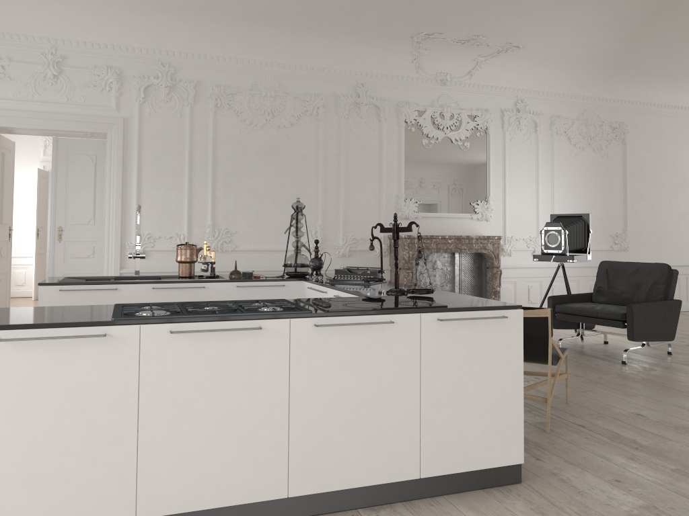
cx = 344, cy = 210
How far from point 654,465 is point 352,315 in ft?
6.33

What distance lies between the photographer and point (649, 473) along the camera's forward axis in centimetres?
311

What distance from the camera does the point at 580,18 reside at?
23.0 feet

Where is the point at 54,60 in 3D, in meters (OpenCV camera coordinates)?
(-3.32, -1.72, 6.83)

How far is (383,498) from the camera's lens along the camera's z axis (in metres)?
2.72

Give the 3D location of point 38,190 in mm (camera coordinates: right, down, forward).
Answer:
(-5583, -365, 10836)

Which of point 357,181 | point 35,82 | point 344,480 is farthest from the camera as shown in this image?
point 357,181

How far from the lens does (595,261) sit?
9.37 m

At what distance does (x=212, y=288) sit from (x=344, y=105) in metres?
4.18

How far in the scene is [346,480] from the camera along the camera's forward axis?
2647mm

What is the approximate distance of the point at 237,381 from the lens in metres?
2.50

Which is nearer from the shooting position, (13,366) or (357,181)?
(13,366)

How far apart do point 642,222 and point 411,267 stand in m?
4.49

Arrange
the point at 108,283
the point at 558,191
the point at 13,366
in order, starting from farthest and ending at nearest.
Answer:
the point at 558,191, the point at 108,283, the point at 13,366

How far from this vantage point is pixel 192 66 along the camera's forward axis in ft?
24.1

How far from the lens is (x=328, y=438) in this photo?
2624mm

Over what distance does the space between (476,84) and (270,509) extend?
287 inches

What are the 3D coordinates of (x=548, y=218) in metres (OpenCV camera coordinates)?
(3.12, 0.12, 9.10)

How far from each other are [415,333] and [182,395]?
1.07m

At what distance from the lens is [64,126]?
684cm

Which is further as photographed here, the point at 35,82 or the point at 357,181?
the point at 357,181

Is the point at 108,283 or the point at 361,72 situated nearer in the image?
the point at 108,283

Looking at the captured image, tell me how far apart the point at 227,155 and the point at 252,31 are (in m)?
1.57
